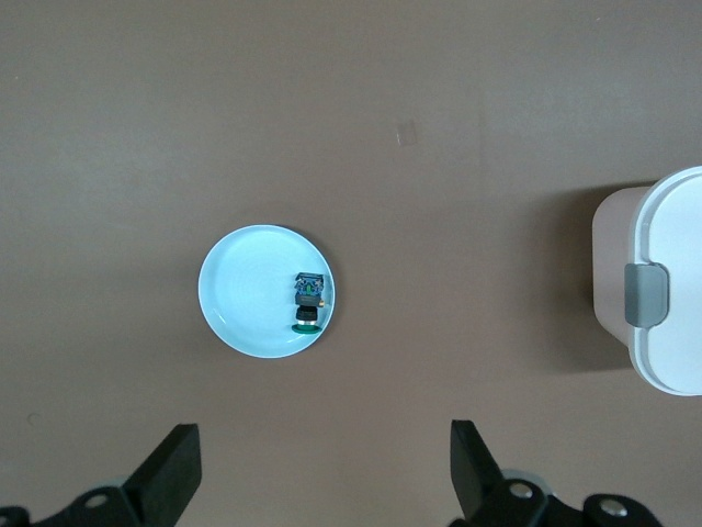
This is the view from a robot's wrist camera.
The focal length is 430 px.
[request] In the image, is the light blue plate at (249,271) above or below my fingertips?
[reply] above
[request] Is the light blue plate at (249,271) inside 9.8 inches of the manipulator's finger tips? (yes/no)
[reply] no
